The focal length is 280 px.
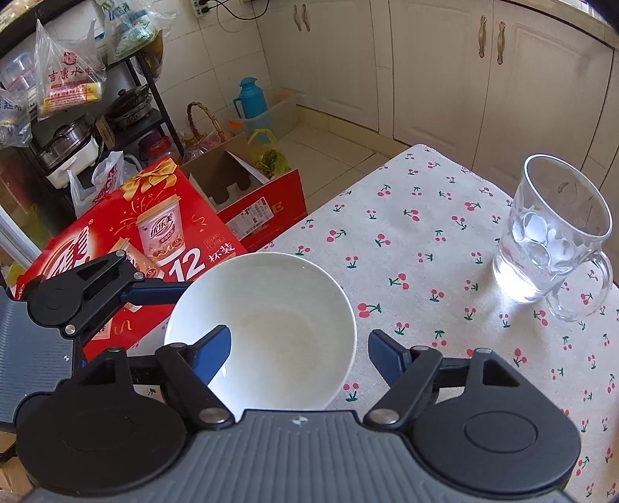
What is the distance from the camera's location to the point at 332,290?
147 mm

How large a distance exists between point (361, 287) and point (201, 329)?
12.1 centimetres

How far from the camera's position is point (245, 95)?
1.206 m

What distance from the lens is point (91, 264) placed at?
0.161 metres

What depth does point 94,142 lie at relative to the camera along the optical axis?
82.1cm

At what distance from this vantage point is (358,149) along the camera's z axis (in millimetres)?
1254

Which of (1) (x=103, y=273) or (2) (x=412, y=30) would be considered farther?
(2) (x=412, y=30)

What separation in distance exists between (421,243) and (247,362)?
16.9 centimetres

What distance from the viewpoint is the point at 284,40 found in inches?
43.86

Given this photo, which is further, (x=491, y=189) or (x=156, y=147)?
(x=156, y=147)

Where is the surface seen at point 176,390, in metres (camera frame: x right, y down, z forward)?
(-0.032, 0.032, 0.065)

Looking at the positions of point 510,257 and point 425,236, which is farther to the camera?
point 425,236

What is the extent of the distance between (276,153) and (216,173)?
42.4 cm

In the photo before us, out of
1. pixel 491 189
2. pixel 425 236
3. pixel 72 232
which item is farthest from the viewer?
pixel 72 232

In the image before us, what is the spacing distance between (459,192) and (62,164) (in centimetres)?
113.6

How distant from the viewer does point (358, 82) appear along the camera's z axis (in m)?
1.011

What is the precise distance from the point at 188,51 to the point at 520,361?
5.230 feet

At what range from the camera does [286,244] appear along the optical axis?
9.87 inches

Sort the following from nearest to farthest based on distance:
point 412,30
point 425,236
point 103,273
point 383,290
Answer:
point 103,273 < point 383,290 < point 425,236 < point 412,30

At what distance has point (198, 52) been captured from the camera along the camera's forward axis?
1.079 metres

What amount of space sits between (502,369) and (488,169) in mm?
1018

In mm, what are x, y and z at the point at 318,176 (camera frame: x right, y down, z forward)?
(80, -382, 1192)

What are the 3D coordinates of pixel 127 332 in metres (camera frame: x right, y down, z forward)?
(-0.178, 0.069, 0.254)
